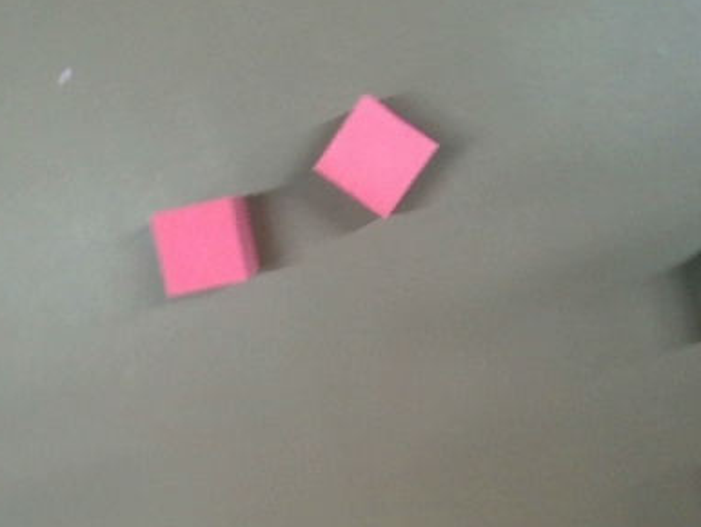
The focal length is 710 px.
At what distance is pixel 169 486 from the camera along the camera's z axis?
577 mm

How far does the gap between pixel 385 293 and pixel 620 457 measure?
0.744ft

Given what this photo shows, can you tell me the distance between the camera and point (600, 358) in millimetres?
562

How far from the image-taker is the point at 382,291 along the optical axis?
558 millimetres

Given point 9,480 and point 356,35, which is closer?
point 356,35

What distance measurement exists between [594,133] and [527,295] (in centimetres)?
12.6

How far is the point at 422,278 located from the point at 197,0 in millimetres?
271

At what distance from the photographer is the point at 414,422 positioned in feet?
1.863

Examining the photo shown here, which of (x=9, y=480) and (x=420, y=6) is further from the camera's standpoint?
(x=9, y=480)

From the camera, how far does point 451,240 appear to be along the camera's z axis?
55.4 cm

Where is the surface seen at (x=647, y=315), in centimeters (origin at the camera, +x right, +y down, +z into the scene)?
(22.3, 4.1, 55.8)

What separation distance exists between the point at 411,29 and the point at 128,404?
369 millimetres

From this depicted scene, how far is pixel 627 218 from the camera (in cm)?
55.2

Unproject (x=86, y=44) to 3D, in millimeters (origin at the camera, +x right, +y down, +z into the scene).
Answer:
(-205, -169, 543)

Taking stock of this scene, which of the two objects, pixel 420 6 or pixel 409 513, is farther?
pixel 409 513

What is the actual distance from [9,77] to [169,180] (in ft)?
0.498

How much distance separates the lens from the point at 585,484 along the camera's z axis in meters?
0.571

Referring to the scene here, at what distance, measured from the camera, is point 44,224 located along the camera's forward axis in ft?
1.826

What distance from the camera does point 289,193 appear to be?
552 millimetres

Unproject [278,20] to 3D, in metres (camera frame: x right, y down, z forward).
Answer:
(-0.055, -0.179, 0.540)

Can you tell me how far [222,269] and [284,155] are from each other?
10.9cm
